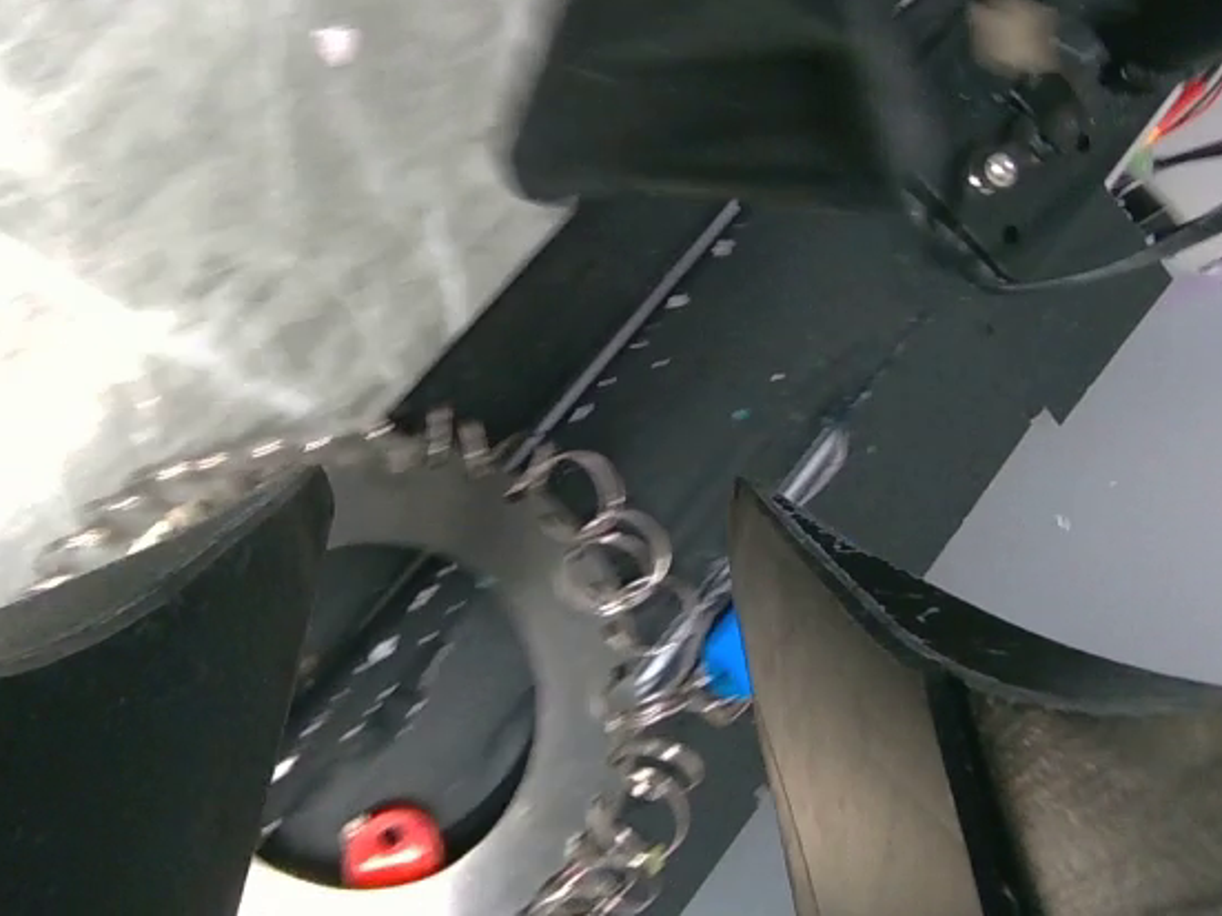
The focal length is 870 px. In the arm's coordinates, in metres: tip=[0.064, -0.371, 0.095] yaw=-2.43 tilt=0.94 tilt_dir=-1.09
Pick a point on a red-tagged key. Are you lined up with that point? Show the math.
Red-tagged key: at (393, 848)
Where the gripper would land if it went straight down: (451, 464)
Offset right in the picture ~ -0.013 m
Offset up in the picture ~ -0.097 m
Picture right, in the arm's axes = (cos(yaw), sin(yaw)) = (cos(-2.43), sin(-2.43)) = (-0.757, -0.653)
Picture up, in the arm's axes = (-sin(yaw), cos(yaw)) = (0.653, -0.757)
Move = offset right * picture right + offset up * picture up = -0.013 * (-0.757, -0.653) + (-0.097) * (0.653, -0.757) = (-0.054, 0.082) m
New position = tip + move = (0.064, -0.371) + (-0.054, 0.082) = (0.010, -0.289) m
Distance to move = sqrt((-0.054)**2 + 0.082**2) = 0.098 m
Lined up (within 0.02 m)? 0.098 >= 0.02, so no
